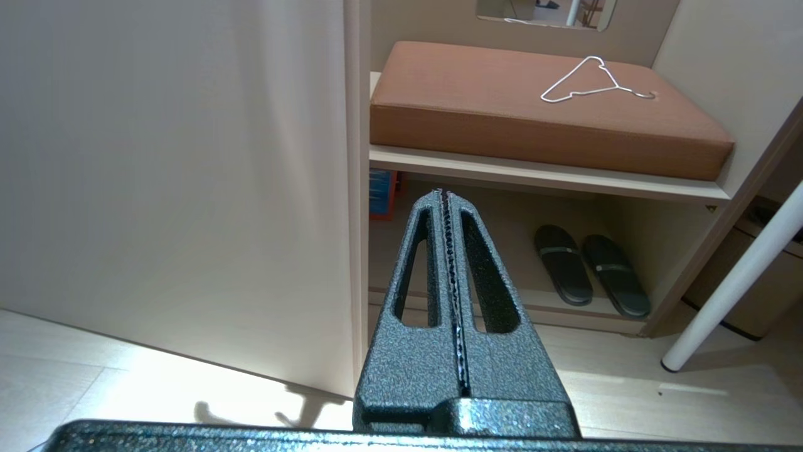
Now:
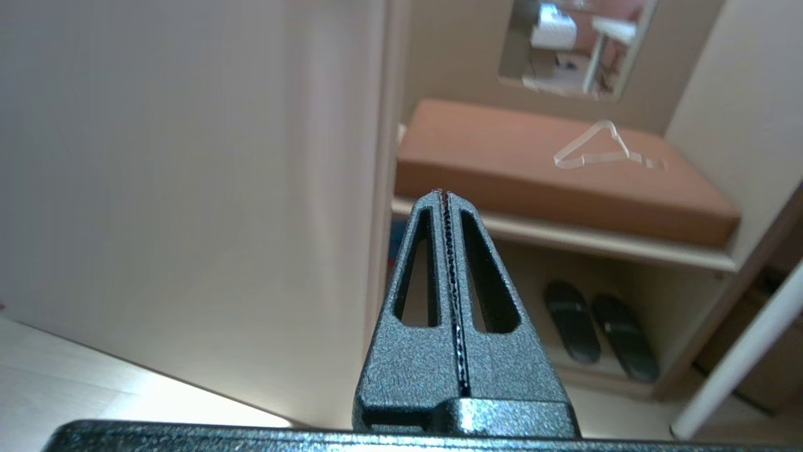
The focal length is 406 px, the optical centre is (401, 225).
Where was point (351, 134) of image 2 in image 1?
[316, 70]
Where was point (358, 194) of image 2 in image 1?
[330, 140]
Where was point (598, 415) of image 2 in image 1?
[591, 353]
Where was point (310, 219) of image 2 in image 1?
[281, 172]
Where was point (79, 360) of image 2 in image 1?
[60, 339]
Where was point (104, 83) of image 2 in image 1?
[24, 27]
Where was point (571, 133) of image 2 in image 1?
[557, 68]
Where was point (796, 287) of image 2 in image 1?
[790, 213]
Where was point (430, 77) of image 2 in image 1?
[404, 16]
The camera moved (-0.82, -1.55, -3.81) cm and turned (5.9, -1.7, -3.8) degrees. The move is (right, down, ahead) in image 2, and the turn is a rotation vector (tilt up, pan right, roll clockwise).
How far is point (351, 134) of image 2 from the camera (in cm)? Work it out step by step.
Same point in image 1: (316, 70)
Lens distortion: small
Corrected for the turn = (316, 70) rotated by (-5.9, 1.7, 3.8) degrees = (340, 112)
Parallax in y = 112 - 134 = -22 px
Pixels from centre = 112 - 225 = -113 px
Depth = (focal length * move down - pixels from centre * move ahead) / parallax = (406 * (-1.55) - (-113) * (-3.81)) / (-22) = (-629.3 - 430.53) / (-22) = -1059.83 / (-22) = 48.2 cm
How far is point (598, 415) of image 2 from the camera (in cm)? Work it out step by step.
Same point in image 1: (591, 353)
Lens distortion: small
Corrected for the turn = (591, 353) rotated by (-5.9, 1.7, 3.8) degrees = (603, 417)
Parallax in x = 603 - 598 = 5 px, too small to triangulate
Estimated depth ~ 94.3 cm
